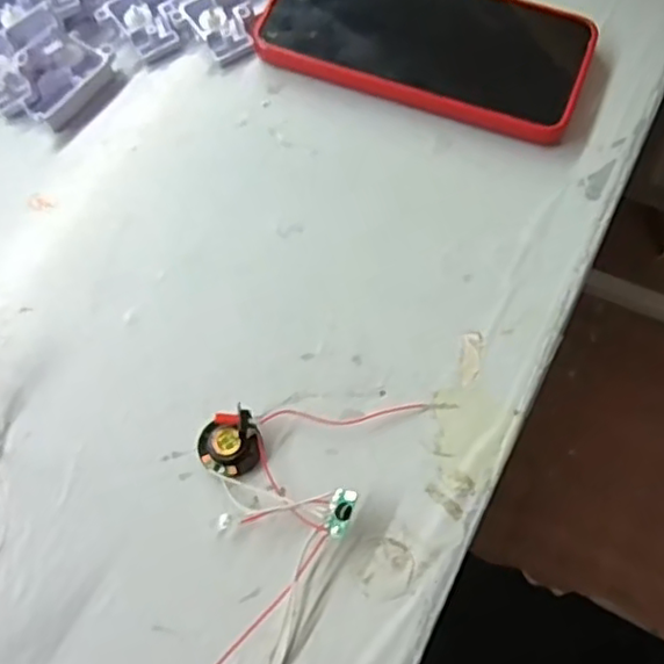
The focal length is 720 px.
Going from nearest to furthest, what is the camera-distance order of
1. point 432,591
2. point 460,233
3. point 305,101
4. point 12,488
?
point 432,591, point 12,488, point 460,233, point 305,101

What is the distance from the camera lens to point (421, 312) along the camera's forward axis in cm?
32.6

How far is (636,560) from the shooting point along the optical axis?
96.6 cm

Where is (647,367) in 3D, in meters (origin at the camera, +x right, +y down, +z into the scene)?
(0.470, 0.055, 1.024)

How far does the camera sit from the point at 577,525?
38.74 inches

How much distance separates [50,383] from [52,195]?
9.9 cm

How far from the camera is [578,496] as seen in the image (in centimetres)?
99.2

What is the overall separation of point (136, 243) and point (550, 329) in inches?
7.69

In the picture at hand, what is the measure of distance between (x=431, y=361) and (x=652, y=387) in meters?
0.83

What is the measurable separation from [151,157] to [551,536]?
820 millimetres

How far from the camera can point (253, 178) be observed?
36.6 centimetres

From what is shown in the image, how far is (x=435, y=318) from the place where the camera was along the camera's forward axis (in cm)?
32.5

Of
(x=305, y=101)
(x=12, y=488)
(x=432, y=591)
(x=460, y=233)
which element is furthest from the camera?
(x=305, y=101)

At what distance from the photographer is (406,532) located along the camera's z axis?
284 mm

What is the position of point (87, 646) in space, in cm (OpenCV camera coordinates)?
(-9.2, 12.1, 27.4)

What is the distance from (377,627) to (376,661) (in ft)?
0.04

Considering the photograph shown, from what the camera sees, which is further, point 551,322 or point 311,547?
point 551,322

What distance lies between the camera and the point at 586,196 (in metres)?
0.35

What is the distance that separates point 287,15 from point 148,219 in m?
0.13

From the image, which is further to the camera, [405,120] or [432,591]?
[405,120]

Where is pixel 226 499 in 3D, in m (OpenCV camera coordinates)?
(-0.041, 0.069, 0.291)

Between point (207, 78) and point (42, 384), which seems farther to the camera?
point (207, 78)

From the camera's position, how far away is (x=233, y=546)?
0.937 ft
